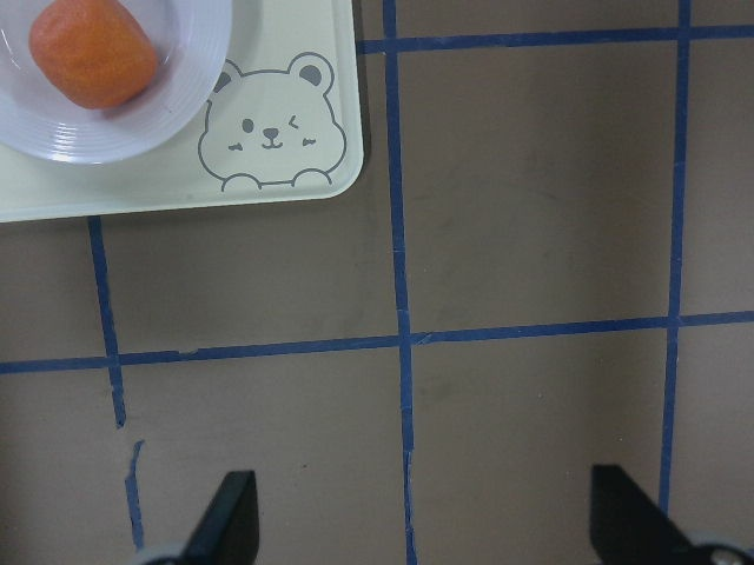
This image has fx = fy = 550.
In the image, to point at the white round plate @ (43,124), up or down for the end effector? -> Up
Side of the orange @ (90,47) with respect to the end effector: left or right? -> Left
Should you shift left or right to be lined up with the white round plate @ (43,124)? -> Left
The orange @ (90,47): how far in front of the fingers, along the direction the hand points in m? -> 0.213 m
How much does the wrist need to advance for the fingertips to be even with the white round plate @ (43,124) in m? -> 0.274 m
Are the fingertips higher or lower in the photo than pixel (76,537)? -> Higher
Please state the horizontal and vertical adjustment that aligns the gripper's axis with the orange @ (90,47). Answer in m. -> Left by 0.199 m, up by 0.187 m
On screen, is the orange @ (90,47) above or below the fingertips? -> Above
